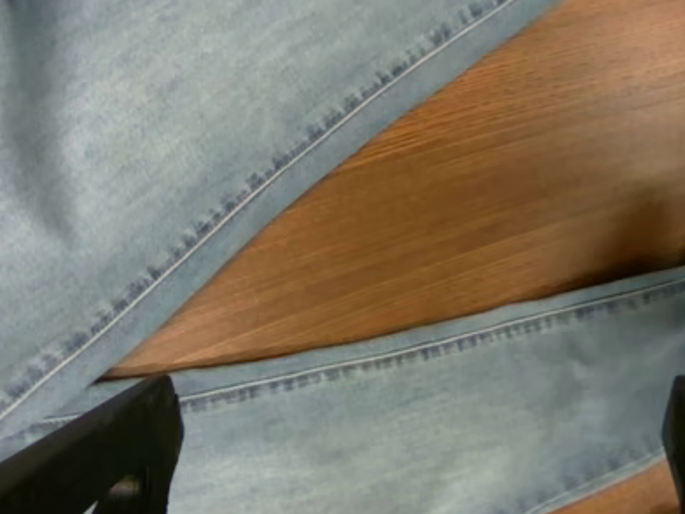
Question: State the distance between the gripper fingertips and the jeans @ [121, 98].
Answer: Roughly 12.1 inches.

